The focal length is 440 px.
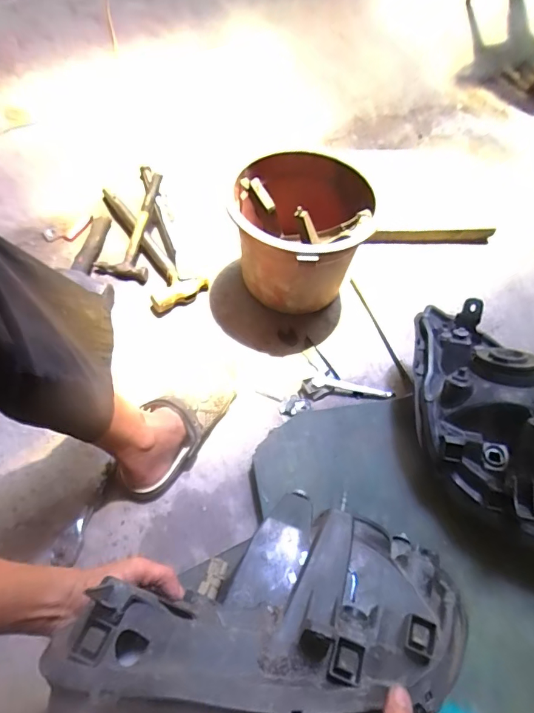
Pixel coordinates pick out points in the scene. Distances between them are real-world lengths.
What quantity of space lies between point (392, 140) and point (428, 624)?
1.23 m

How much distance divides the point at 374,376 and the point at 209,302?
353 mm

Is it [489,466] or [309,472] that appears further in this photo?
[309,472]

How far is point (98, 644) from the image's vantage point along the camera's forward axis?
1.134ft

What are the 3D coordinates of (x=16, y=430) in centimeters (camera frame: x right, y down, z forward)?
(-40.6, 12.0, 71.6)

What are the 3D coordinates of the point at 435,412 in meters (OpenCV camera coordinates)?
(0.242, 0.080, 0.632)

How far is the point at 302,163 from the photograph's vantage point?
815 mm

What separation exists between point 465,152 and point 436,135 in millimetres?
100

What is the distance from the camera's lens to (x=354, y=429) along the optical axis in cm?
71.4

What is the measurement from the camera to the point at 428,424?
635 millimetres

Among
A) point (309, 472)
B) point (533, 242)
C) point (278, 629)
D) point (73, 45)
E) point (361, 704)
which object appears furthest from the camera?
point (73, 45)

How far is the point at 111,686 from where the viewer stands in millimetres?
321

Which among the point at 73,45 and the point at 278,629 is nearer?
the point at 278,629

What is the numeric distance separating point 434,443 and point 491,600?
0.714 ft

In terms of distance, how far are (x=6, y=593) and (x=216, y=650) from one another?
18.3 centimetres

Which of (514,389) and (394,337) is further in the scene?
(394,337)

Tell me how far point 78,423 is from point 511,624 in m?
0.61

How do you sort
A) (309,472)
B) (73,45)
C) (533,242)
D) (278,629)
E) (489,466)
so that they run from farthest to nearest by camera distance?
(73,45)
(533,242)
(309,472)
(489,466)
(278,629)

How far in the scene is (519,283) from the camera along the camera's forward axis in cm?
97.7

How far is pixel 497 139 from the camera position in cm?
130.8

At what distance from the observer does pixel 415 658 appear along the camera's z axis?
37.2 centimetres

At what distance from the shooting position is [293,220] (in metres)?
0.81

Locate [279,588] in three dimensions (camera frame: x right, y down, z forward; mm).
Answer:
(12, 225, 428)
